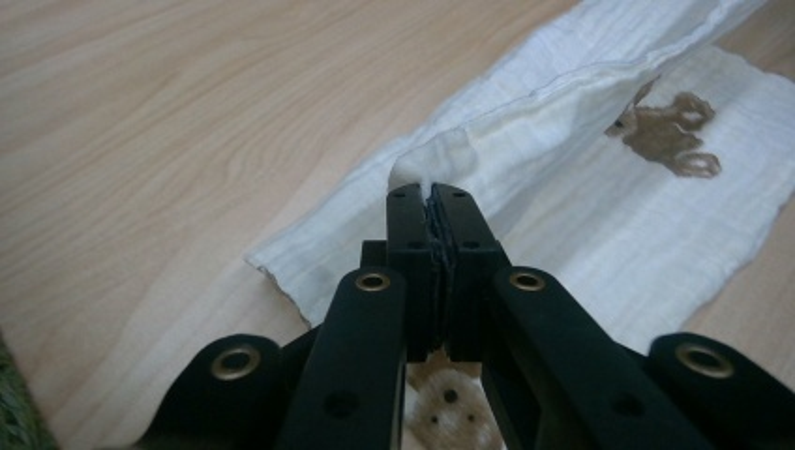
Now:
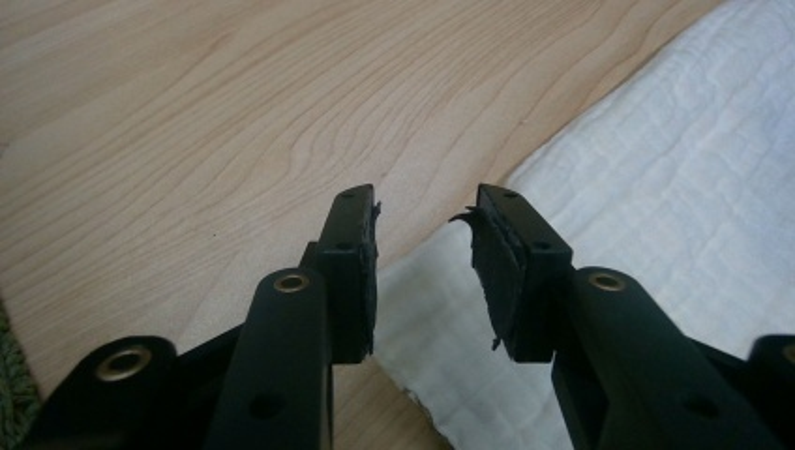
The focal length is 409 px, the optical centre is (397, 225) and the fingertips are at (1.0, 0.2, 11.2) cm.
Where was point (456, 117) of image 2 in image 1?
[362, 134]
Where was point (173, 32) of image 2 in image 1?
[129, 72]
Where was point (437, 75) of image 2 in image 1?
[349, 102]
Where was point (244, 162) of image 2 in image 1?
[188, 175]
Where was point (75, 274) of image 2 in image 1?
[45, 269]
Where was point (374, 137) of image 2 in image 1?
[295, 153]
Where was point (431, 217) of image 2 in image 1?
[332, 209]
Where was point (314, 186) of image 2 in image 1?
[245, 192]
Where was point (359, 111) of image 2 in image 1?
[283, 132]
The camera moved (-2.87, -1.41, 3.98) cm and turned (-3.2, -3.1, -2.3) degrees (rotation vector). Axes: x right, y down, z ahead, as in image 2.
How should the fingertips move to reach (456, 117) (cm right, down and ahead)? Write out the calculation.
Match in image 1: (362, 134)
Lens distortion: small
Corrected for the turn = (362, 134) rotated by (3.2, 3.1, 2.3) degrees = (388, 109)
Disparity in x = 388 - 456 = -68 px
Pixels from centre = 388 - 397 = -9 px
Depth = (focal length × move right - pixels from centre × move ahead) / disparity = (409 × (-2.87) - (-9) × 3.98) / (-68) = (-1173.83 - (-35.82)) / (-68) = -1138.01 / (-68) = 16.7 cm
Right of the camera = (x - centre x) × depth / focal length = (456 - 397) × 16.7 / 409 = 2.4 cm
Down from the camera = (y - centre y) × depth / focal length = (117 - 225) × 16.7 / 409 = -4.4 cm
Offset = (right, down, depth) - fingertips = (2.4, -4.4, 16.7) - (1.0, 0.2, 11.2) = (1.4, -4.6, 5.5) cm
Would closing now pinch that exact spot? no
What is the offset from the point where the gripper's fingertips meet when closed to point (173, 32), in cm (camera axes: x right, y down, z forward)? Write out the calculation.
Match in image 1: (129, 72)
Lens distortion: small
Corrected for the turn = (129, 72) rotated by (3.2, 3.1, 2.3) degrees = (161, 41)
Disparity in x = 161 - 173 = -12 px
Pixels from centre = 161 - 397 = -236 px
Depth = (focal length × move right - pixels from centre × move ahead) / disparity = (409 × (-2.87) - (-236) × 3.98) / (-12) = (-1173.83 - (-939.28)) / (-12) = -234.55 / (-12) = 19.5 cm
Right of the camera ≈ -10.9 cm
Down from the camera ≈ -9.3 cm
Offset = (right, down, depth) - fingertips = (-10.9, -9.3, 19.5) - (1.0, 0.2, 11.2) = (-11.9, -9.5, 8.3) cm
Would closing now pinch that exact spot? no
